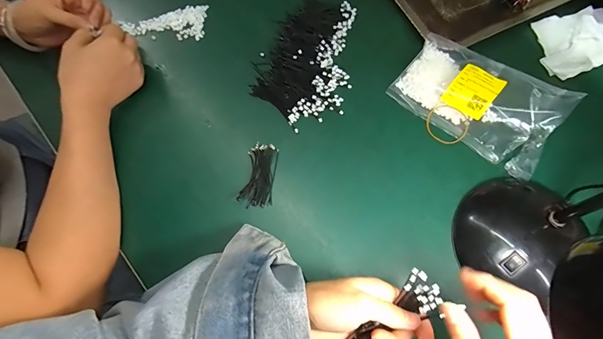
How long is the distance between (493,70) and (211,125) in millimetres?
357

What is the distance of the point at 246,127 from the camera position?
15.85 inches

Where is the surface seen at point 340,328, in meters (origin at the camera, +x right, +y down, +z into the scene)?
(0.031, 0.124, 0.249)

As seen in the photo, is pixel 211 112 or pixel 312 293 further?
pixel 211 112

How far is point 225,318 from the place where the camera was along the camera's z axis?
26.4cm

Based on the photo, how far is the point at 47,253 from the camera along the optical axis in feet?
1.00

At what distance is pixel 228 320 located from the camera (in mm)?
262

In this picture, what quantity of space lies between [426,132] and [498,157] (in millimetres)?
85

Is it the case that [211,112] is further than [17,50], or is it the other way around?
[17,50]

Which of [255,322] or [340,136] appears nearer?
[255,322]

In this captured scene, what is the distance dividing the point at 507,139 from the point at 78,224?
45.8cm

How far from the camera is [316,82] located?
405 millimetres

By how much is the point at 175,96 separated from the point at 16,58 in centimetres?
26.1

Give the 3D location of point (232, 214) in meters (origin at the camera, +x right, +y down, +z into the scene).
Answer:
(-0.077, 0.051, 0.365)

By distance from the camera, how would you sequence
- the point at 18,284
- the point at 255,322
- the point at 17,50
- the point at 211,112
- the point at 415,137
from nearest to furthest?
the point at 255,322 < the point at 18,284 < the point at 415,137 < the point at 211,112 < the point at 17,50

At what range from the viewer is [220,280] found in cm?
28.9

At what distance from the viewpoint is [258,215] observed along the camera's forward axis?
36.4 cm

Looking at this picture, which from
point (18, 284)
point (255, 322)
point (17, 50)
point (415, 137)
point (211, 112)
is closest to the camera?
point (255, 322)

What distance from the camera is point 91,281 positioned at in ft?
1.06

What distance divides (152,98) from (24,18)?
0.18 meters

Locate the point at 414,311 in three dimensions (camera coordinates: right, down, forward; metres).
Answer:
(0.095, 0.118, 0.261)

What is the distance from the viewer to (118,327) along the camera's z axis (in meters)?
0.28

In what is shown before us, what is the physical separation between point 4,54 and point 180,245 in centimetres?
40.8
